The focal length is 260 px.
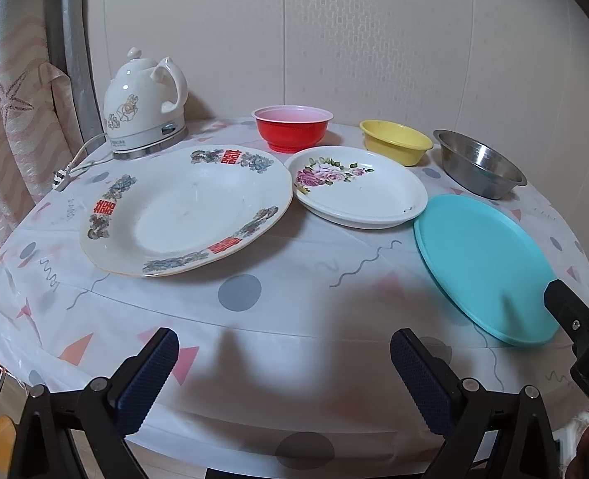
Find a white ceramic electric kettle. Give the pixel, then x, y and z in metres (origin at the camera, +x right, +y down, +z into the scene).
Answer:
(143, 102), at (-0.227, -0.214, 0.296)

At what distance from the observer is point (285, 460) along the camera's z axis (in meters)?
0.087

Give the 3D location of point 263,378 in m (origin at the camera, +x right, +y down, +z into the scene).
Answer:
(-0.016, 0.074, 0.120)

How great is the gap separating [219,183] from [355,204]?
0.455ft

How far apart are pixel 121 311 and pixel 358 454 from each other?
0.172 meters

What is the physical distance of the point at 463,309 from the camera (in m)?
0.150

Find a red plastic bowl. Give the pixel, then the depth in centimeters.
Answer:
[292,127], 29.2 centimeters

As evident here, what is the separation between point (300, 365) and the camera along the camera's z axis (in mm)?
127

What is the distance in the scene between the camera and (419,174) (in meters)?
0.315

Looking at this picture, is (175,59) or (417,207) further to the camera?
(175,59)

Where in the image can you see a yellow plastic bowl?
(395, 141)

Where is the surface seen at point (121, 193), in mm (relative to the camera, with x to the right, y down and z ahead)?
(-170, -48, 204)

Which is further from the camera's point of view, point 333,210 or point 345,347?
point 333,210

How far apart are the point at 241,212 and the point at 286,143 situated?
14.7 cm

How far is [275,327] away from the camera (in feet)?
0.474

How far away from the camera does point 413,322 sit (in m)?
0.149

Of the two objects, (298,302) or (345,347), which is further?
(298,302)

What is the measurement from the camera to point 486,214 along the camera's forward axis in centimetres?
24.9

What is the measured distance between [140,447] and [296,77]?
21.17 inches

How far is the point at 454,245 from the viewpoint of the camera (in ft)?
0.669

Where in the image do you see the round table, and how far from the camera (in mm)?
(294,255), 189 mm
